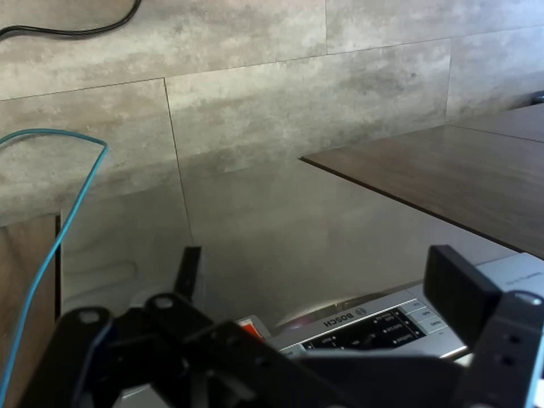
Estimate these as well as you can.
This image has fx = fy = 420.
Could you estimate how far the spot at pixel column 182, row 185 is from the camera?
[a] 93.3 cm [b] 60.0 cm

[a]

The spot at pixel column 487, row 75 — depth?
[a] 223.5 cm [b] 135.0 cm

[b]

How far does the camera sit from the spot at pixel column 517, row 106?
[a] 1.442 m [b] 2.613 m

[a]

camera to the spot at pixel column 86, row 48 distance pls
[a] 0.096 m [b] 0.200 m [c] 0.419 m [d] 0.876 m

[d]

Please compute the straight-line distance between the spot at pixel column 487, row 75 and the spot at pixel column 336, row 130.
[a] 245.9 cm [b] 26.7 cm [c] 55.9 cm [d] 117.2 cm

[c]

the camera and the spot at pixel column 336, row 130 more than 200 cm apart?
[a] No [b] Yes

[a]

